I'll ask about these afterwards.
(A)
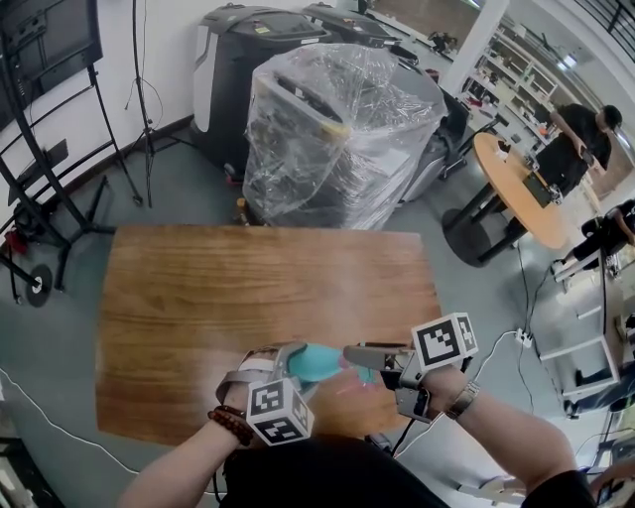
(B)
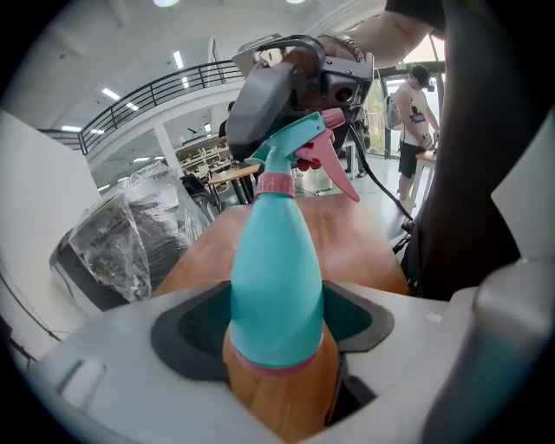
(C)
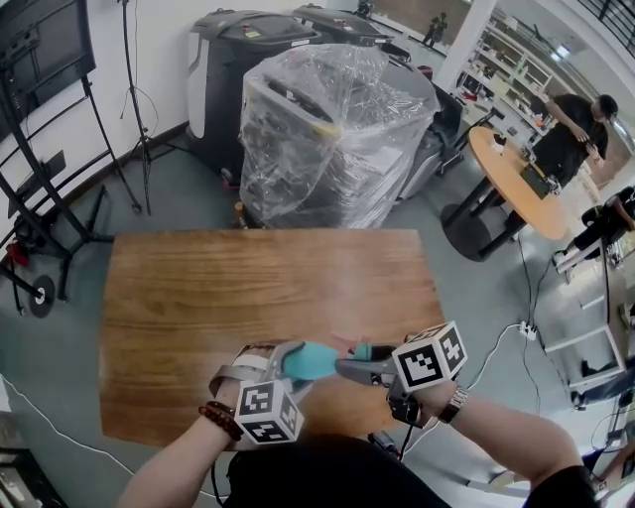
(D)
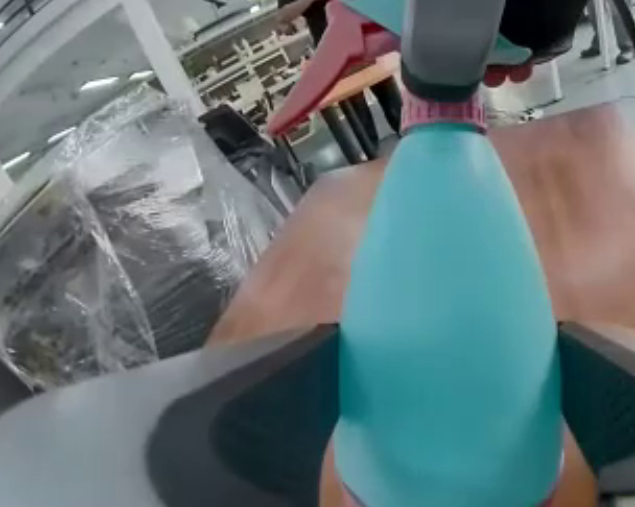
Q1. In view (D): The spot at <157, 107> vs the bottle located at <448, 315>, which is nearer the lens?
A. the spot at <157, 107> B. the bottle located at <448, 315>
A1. B

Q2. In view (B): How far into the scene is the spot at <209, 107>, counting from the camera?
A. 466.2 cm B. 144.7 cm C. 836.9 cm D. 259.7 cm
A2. D

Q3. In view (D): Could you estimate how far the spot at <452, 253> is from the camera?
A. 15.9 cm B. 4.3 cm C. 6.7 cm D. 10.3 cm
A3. C

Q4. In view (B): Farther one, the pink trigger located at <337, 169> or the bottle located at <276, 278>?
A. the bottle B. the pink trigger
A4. B

